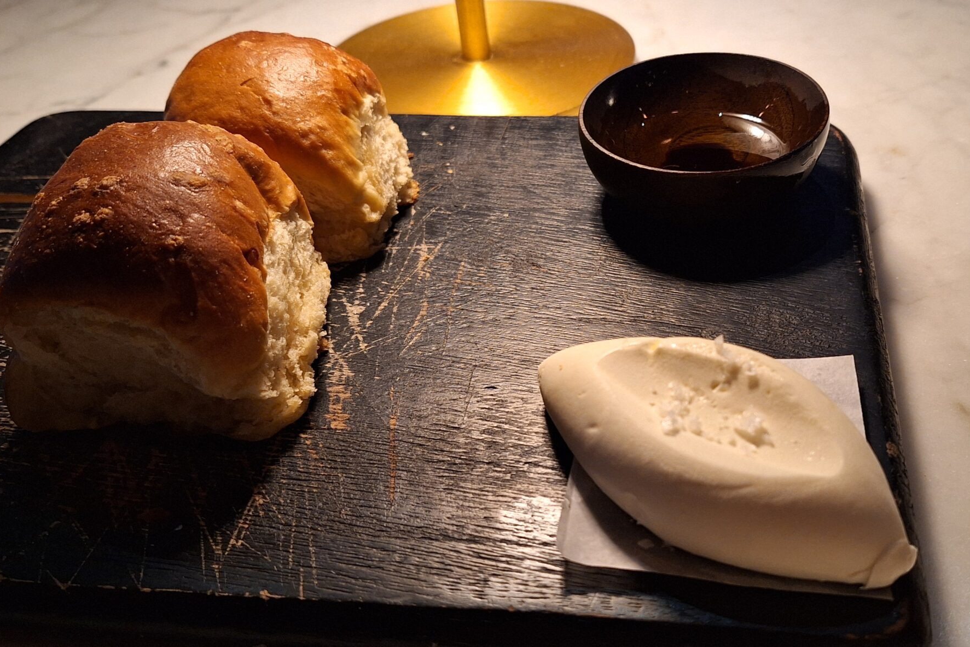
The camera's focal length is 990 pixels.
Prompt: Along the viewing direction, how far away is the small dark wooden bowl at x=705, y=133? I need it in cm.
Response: 31.8 centimeters.

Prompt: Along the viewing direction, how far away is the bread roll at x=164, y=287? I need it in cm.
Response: 22.9 centimeters.

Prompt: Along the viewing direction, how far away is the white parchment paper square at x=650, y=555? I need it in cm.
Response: 21.1 centimeters.

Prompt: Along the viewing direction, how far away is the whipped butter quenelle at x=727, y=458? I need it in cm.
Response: 20.6 centimeters.

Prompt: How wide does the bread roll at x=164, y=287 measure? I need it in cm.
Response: 7.8 centimeters.

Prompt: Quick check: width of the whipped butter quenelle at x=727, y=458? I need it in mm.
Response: 44 millimeters.

